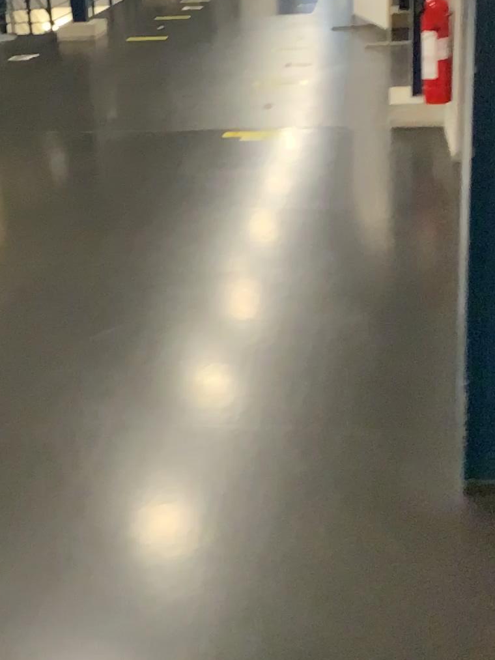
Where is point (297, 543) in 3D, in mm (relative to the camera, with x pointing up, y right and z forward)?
(-477, 111, 2401)

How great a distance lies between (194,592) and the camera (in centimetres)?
226

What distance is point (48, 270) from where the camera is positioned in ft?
13.2

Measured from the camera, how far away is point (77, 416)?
117 inches

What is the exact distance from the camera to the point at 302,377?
3.14 metres

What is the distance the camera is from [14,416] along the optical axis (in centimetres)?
298

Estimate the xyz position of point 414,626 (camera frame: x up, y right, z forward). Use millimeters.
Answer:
(-583, 329, 2136)

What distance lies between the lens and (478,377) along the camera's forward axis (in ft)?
7.97

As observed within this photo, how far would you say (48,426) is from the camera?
293cm

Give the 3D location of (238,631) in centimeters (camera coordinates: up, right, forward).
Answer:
(-60, -2, 214)

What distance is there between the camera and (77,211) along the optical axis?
15.3 feet

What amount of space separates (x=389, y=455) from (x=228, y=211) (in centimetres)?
209

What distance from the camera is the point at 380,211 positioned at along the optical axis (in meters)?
4.51
